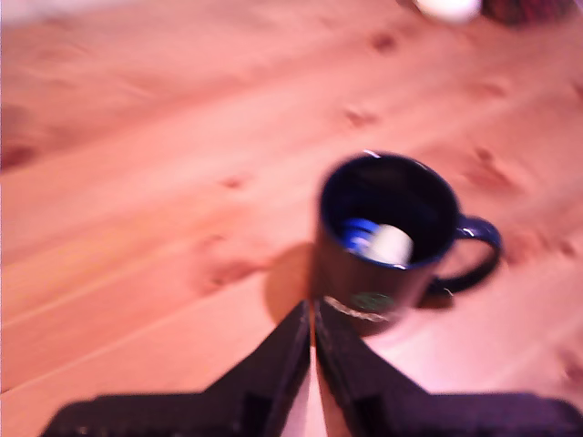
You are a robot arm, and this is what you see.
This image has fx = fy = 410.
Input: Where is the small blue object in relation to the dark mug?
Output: Inside the mug
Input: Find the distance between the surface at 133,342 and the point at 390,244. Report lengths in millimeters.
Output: 179 mm
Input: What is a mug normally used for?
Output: It is normally used for drinking hot drinks such as coffee or tea.
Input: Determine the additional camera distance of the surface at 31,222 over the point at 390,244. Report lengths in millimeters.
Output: 64 mm
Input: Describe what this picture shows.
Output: A dark mug holding small white and blue items stands on a wooden surface, with black gripper fingers at the bottom edge of the view.
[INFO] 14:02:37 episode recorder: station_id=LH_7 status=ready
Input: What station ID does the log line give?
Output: LH_7
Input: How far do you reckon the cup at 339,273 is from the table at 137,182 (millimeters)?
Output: 207 mm
